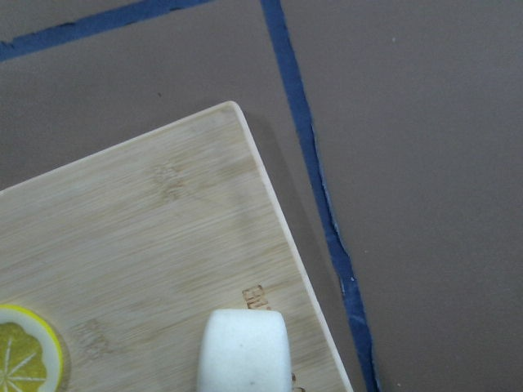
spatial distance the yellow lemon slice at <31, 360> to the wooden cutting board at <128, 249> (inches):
2.8
